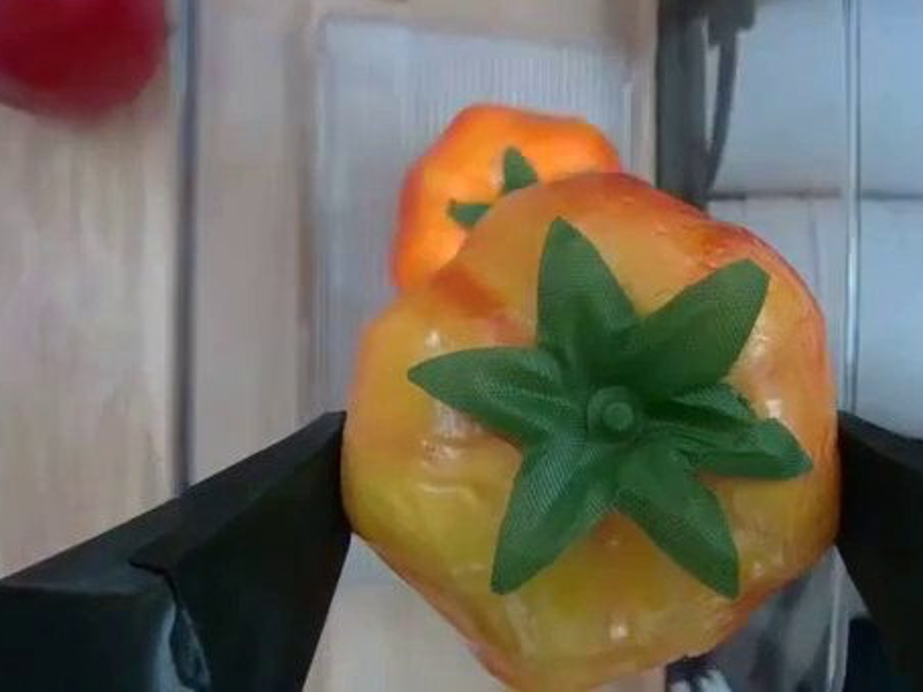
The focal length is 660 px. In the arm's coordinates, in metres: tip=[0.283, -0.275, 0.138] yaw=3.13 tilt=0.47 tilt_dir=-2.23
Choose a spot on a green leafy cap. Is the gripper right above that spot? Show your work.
Green leafy cap: at (613, 404)
Going straight down, the gripper lands at: (588, 447)
Error right in the picture ≈ -0.006 m, ignoring height (the point only appears right of the landing spot because of the viewpoint)
Error up in the picture ≈ 0.009 m
Picture right, in the arm's axes = (cos(yaw), sin(yaw)) = (cos(3.13), sin(3.13)) = (-1.000, 0.012)
Picture up, in the arm's axes = (-sin(yaw), cos(yaw)) = (-0.012, -1.000)
Move = error right × picture right + error up × picture up = -0.006 × (-1.000, 0.012) + 0.009 × (-0.012, -1.000) = (0.006, -0.009) m
New position = tip + move = (0.283, -0.275) + (0.006, -0.009) = (0.289, -0.284) m
Distance to move = √(0.006² + (-0.009)²) = 0.011 m
Lined up (within 0.02 m)? 0.011 < 0.02, so yes
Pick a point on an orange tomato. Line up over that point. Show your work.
Orange tomato: at (455, 175)
Going straight down, the gripper lands at: (588, 447)
Error right in the picture ≈ -0.009 m
Error up in the picture ≈ 0.063 m
Picture right, in the arm's axes = (cos(yaw), sin(yaw)) = (cos(3.13), sin(3.13)) = (-1.000, 0.012)
Picture up, in the arm's axes = (-sin(yaw), cos(yaw)) = (-0.012, -1.000)
Move = error right × picture right + error up × picture up = -0.009 × (-1.000, 0.012) + 0.063 × (-0.012, -1.000) = (0.008, -0.063) m
New position = tip + move = (0.283, -0.275) + (0.008, -0.063) = (0.291, -0.338) m
Distance to move = √(0.008² + (-0.063)²) = 0.064 m
Lined up already (within 0.02 m)? 0.064 ≥ 0.02, so no
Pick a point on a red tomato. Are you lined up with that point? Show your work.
Red tomato: at (41, 31)
Going straight down, the gripper lands at: (588, 447)
Error right in the picture ≈ -0.114 m
Error up in the picture ≈ 0.099 m
Picture right, in the arm's axes = (cos(yaw), sin(yaw)) = (cos(3.13), sin(3.13)) = (-1.000, 0.012)
Picture up, in the arm's axes = (-sin(yaw), cos(yaw)) = (-0.012, -1.000)
Move = error right × picture right + error up × picture up = -0.114 × (-1.000, 0.012) + 0.099 × (-0.012, -1.000) = (0.113, -0.100) m
New position = tip + move = (0.283, -0.275) + (0.113, -0.100) = (0.396, -0.375) m
Distance to move = √(0.113² + (-0.100)²) = 0.151 m
Lined up (within 0.02 m)? 0.151 ≥ 0.02, so no
